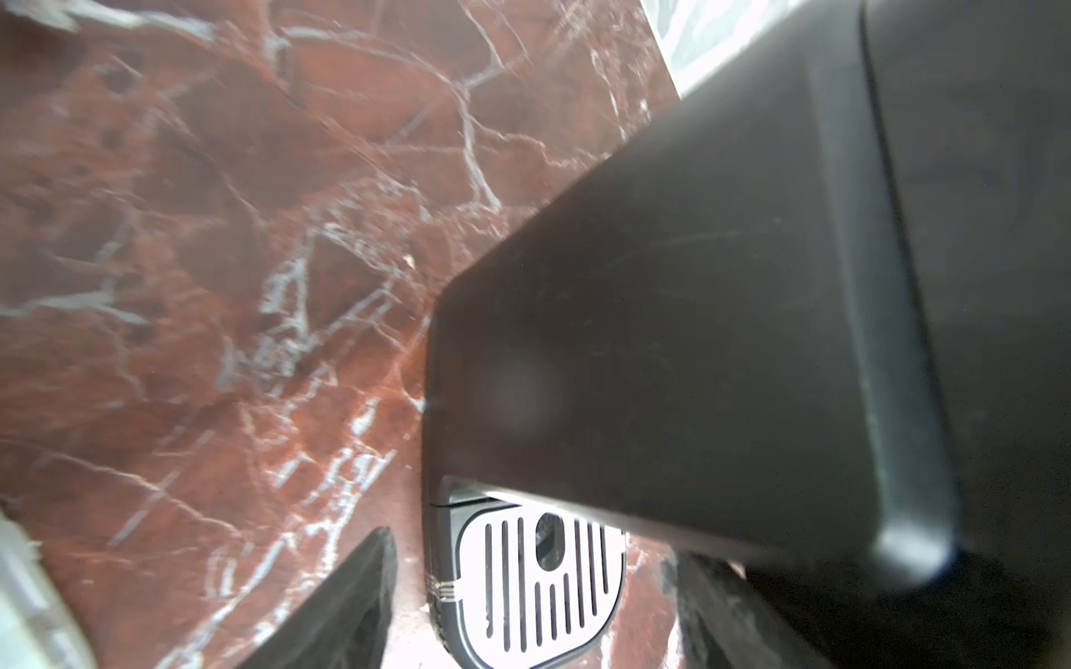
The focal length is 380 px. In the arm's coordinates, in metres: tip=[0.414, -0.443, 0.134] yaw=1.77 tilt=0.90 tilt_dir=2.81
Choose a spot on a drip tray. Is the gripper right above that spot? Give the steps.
Drip tray: at (539, 578)
Going straight down, the gripper lands at: (410, 495)
Offset right in the picture ≈ 0.050 m
Offset up in the picture ≈ -0.032 m
Picture right, in the arm's axes = (cos(yaw), sin(yaw)) = (cos(1.77), sin(1.77)) = (-0.198, 0.980)
Picture up, in the arm's axes = (-sin(yaw), cos(yaw)) = (-0.980, -0.198)
Move = offset right × picture right + offset up × picture up = 0.050 × (-0.198, 0.980) + (-0.032) × (-0.980, -0.198) = (0.021, 0.055) m
New position = tip + move = (0.414, -0.443) + (0.021, 0.055) = (0.435, -0.388) m
Length of the move = √(0.021² + 0.055²) = 0.059 m
Lined up (within 0.02 m)? 0.059 ≥ 0.02, so no
